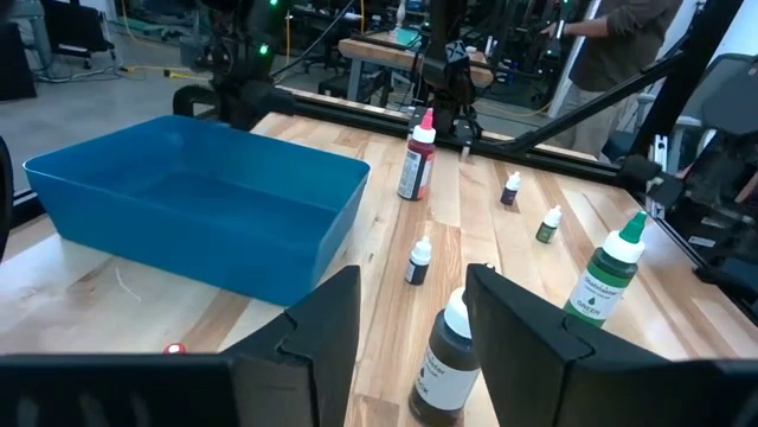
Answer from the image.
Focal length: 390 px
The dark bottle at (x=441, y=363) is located 13 cm from the end effector's fingertips.
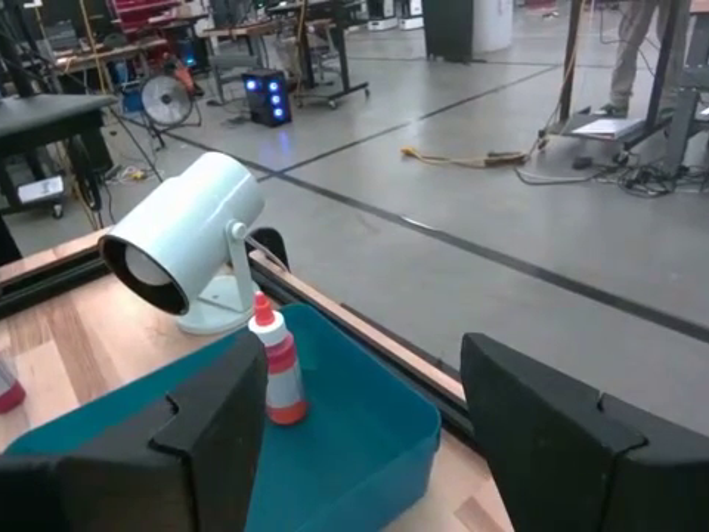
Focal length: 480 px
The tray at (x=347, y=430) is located 30 cm from the end effector's fingertips.
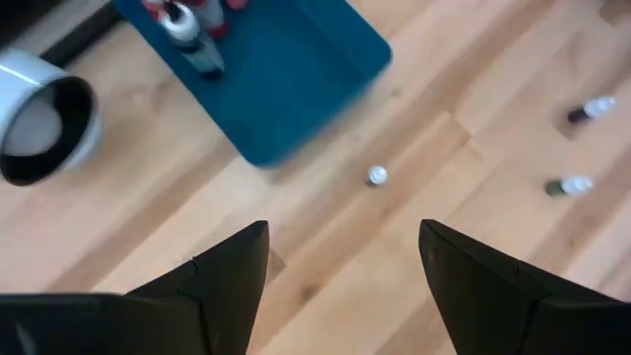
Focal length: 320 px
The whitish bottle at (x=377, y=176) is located 23 cm from the end effector's fingertips.
